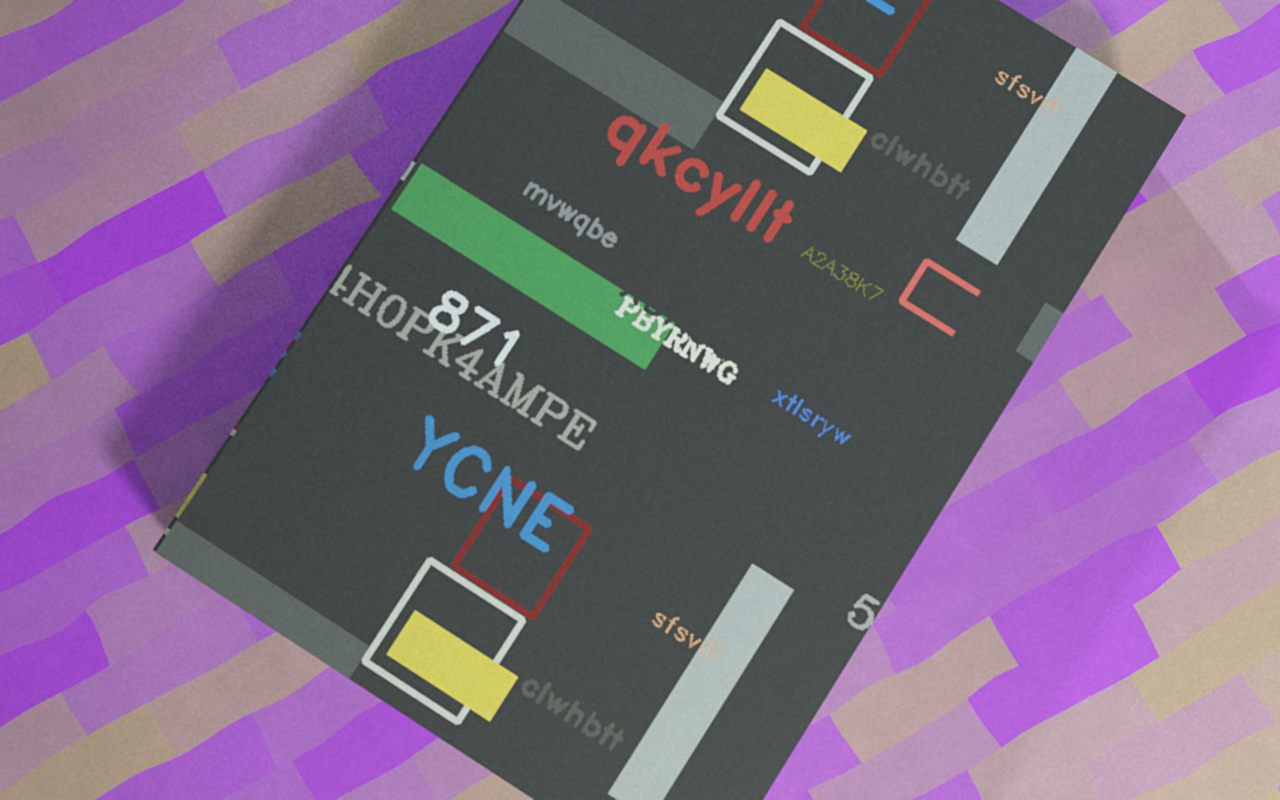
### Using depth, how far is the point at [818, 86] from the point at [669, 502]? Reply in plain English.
8.5 cm

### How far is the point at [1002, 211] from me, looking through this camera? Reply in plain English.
The depth is 33.1 cm.

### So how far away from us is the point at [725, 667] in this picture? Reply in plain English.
About 32.1 cm.

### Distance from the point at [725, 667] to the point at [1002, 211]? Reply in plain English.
About 10.2 cm apart.

